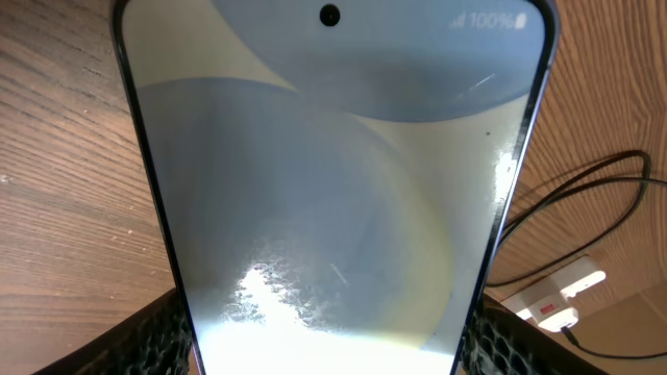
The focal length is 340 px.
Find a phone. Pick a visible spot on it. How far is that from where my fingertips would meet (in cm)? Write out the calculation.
Where the fingertips would meet: pixel (331, 307), depth ~ 9.5 cm
Phone: pixel (335, 115), depth ~ 6.2 cm
Ahead = object depth - fingertip depth = 6.2 - 9.5 = -3.3 cm
Right of the fingertips ~ 0.1 cm
Down from the fingertips ~ -4.7 cm
Total distance = sqrt(ahead**2 + right**2 + down**2) = sqrt((-3.3)**2 + 0.1**2 + (-4.7)**2) = 5.7 cm
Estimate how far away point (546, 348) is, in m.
0.06
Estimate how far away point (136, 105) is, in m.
0.06
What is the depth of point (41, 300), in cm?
23.3
